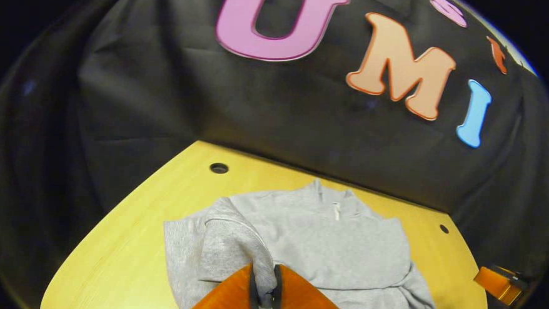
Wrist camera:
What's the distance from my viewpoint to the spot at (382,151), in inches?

The spot at (382,151) lies at roughly 21.2 in from the camera.

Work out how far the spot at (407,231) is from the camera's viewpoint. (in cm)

From the lens, the spot at (407,231) is about 44.1 cm away.

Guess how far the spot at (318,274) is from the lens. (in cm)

In camera coordinates, the spot at (318,274) has a depth of 27.7 cm.

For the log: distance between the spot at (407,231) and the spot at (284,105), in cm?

A straight line from the spot at (407,231) to the spot at (284,105) would be 52.7 cm long.

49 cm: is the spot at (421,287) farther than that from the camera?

No.

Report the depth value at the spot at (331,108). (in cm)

Measured from the camera, the spot at (331,108) is 50.4 cm away.

